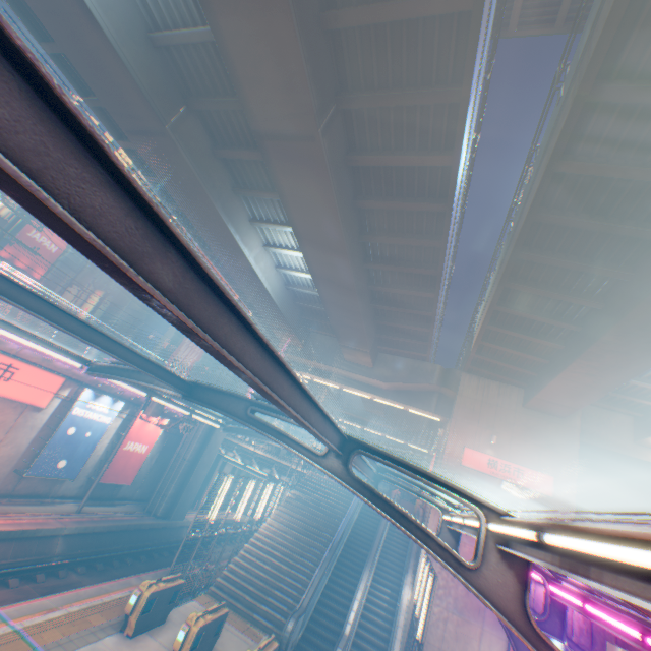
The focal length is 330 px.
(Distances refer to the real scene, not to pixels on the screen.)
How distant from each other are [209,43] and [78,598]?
17.4 meters

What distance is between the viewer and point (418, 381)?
70.2 ft

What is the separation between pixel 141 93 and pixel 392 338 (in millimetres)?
16501

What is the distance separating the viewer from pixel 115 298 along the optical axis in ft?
101

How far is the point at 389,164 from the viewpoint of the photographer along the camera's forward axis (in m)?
10.1

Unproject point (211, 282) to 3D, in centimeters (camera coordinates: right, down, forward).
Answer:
(-66, -25, 187)

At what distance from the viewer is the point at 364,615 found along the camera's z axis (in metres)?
15.0

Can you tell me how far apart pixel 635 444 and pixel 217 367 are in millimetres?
41539

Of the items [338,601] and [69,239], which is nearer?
[69,239]

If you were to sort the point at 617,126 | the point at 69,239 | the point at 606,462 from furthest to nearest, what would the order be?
the point at 606,462 > the point at 617,126 > the point at 69,239

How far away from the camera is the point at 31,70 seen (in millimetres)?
962

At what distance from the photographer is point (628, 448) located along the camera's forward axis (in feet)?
56.9

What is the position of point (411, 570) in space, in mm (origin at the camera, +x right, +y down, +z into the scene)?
(4402, 12530, 16672)

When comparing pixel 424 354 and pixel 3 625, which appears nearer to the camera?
pixel 3 625

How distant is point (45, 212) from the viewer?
1103mm

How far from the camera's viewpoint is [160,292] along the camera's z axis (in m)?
1.62

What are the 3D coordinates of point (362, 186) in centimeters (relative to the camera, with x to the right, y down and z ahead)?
(130, -487, 1141)

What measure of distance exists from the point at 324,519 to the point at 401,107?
20952mm

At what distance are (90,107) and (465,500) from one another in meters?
18.1

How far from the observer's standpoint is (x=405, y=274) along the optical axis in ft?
49.2

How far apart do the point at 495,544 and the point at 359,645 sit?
13.7 metres

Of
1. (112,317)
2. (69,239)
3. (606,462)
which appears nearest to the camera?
(69,239)
